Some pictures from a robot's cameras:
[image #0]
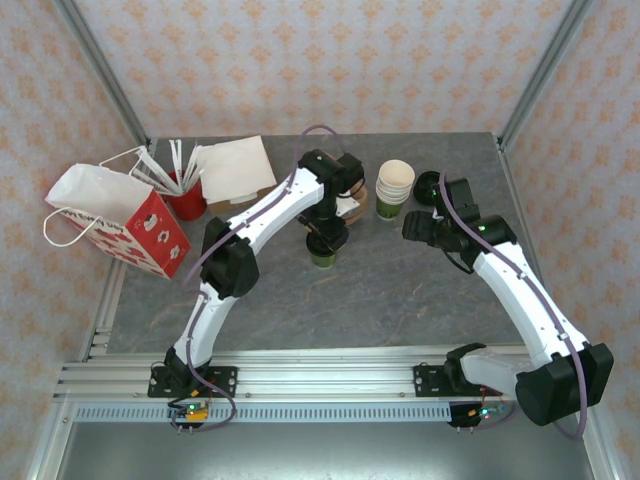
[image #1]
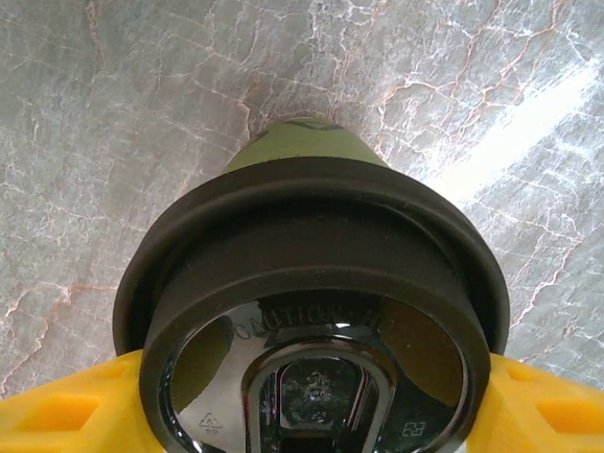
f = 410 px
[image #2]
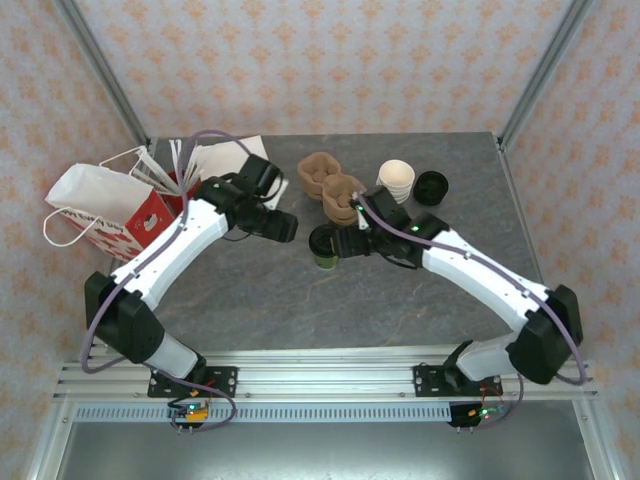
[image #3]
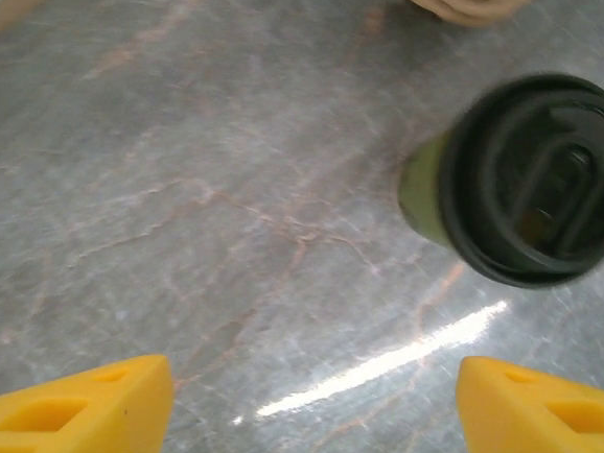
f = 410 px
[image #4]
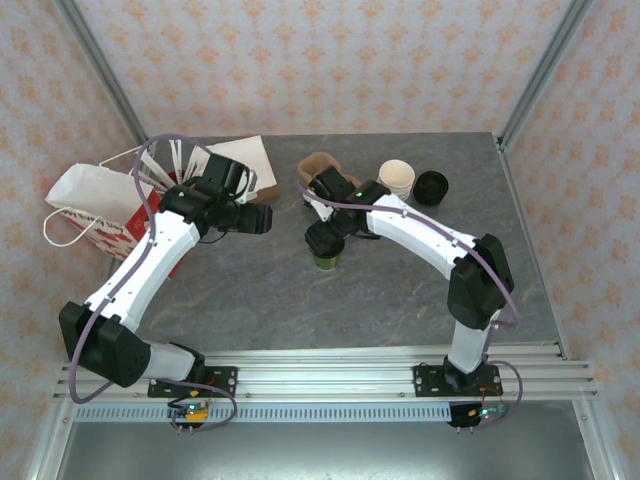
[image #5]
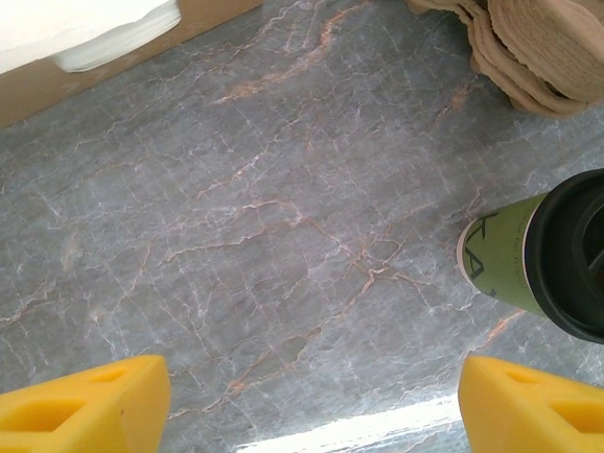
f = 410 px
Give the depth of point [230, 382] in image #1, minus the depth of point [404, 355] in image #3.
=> -20.1 cm.
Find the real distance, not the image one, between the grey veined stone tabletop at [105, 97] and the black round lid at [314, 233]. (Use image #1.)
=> 14.5 cm.
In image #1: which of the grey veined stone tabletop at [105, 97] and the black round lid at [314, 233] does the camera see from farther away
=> The grey veined stone tabletop.
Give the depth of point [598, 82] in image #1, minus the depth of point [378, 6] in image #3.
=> -9.8 cm.
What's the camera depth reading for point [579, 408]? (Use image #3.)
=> 7.0 cm.
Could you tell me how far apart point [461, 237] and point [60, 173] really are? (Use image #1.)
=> 18.1 cm.
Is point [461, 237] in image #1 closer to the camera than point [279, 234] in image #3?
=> Yep.
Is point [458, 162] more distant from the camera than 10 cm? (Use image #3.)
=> Yep.
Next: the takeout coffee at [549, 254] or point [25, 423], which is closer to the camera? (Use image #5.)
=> Point [25, 423].
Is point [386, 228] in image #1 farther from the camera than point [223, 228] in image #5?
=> Nope.
